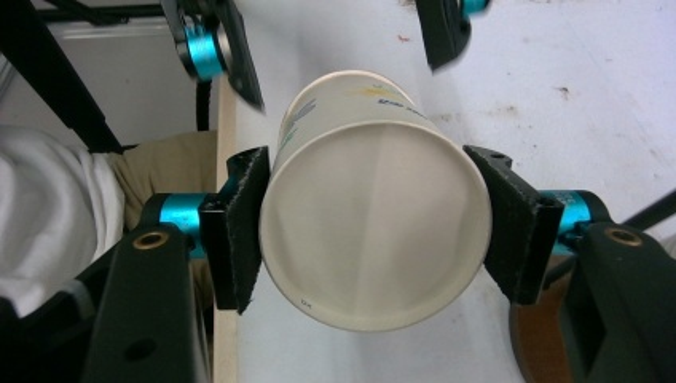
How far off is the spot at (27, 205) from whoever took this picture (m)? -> Depth: 0.260 m.
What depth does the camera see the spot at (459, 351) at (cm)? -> It's roughly 18.5 cm from the lens.
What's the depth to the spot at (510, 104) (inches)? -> About 10.5 in.
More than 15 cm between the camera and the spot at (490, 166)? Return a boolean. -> false
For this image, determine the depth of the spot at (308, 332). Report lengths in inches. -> It's about 7.5 in away.
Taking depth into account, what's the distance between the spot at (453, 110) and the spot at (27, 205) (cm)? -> ~33.1 cm
